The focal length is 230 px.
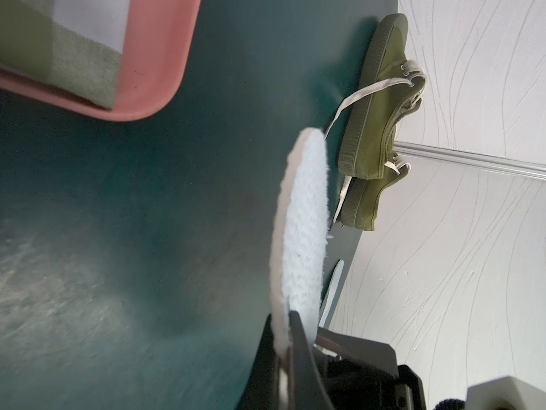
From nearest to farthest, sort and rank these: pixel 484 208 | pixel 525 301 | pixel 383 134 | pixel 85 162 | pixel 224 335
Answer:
pixel 85 162 → pixel 224 335 → pixel 383 134 → pixel 525 301 → pixel 484 208

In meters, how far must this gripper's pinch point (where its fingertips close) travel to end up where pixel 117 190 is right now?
0.105

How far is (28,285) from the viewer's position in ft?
0.348

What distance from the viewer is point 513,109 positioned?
0.543 meters

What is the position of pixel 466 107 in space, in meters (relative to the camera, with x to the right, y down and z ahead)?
(0.526, -0.249, 0.597)

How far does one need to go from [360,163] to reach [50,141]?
33.6 centimetres

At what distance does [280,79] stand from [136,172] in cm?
14.0

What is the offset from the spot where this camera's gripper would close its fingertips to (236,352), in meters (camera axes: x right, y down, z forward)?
(-0.046, 0.114, 0.178)

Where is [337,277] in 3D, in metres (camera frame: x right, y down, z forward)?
(0.162, 0.169, 0.574)

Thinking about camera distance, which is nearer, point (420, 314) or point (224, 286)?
point (224, 286)

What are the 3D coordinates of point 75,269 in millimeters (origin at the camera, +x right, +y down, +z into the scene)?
(-98, 30, 119)

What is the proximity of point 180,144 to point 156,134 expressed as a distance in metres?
0.016

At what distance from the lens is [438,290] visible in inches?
26.10

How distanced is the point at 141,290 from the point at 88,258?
4.1 cm

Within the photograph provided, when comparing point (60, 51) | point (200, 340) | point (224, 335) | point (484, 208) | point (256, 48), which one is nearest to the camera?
point (60, 51)

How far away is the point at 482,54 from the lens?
1.561ft

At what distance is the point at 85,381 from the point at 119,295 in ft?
0.161

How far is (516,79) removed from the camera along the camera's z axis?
0.485 meters

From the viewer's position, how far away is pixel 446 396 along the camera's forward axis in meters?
0.587

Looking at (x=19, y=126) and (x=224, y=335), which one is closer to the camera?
(x=19, y=126)

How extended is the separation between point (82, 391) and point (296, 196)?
16.8 centimetres

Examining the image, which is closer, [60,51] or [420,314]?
[60,51]

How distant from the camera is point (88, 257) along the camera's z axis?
12.2cm

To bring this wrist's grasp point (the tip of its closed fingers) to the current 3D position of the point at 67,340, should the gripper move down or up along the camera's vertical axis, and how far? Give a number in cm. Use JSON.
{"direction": "down", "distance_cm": 1.8}

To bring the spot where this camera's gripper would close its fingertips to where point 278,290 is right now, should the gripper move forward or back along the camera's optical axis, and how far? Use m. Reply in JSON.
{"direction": "back", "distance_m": 0.020}

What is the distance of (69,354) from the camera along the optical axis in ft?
0.420

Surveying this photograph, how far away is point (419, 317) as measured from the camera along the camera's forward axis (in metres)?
0.663
